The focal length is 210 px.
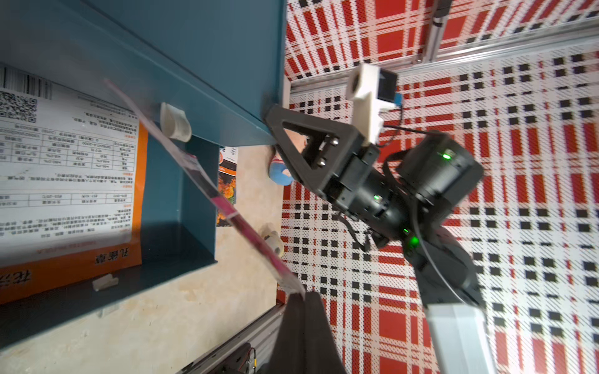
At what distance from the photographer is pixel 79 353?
0.773 ft

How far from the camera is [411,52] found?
0.625 m

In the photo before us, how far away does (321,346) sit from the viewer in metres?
0.062

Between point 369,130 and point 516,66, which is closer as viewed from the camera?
point 369,130

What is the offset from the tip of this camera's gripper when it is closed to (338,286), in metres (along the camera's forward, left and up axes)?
(0.554, -0.120, -0.246)

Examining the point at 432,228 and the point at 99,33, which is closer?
the point at 99,33

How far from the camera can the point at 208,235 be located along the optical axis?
251 millimetres

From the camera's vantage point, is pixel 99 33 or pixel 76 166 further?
pixel 76 166

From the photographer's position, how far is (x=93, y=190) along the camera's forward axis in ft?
0.612

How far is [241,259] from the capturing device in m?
0.498

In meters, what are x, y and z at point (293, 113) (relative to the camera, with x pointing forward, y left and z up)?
(0.185, 0.006, 0.059)

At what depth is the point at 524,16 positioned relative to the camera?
0.499 m

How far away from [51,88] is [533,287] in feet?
2.804

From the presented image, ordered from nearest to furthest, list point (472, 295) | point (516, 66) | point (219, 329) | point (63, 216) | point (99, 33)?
point (99, 33) < point (63, 216) < point (472, 295) < point (219, 329) < point (516, 66)

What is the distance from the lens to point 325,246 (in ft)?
2.241

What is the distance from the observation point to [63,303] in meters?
0.152

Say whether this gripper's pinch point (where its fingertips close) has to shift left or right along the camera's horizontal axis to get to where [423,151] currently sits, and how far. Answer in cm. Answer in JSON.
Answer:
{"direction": "right", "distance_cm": 13.5}

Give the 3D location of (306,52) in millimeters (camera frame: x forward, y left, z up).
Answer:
(656, -20, 387)

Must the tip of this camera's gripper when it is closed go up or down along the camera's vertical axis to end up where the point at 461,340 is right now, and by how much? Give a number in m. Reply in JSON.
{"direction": "down", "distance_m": 0.108}

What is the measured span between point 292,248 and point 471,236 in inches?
20.08

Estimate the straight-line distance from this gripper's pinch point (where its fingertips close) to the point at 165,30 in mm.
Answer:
139

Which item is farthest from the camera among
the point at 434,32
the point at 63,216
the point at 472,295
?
the point at 434,32

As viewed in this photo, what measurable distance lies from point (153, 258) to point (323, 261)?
528 mm

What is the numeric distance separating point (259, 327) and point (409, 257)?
46.4 cm

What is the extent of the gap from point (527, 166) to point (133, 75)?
776mm

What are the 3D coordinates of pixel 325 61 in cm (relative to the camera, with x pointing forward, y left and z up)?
(68.2, -8.2, 37.5)

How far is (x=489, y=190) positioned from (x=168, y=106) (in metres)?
0.711
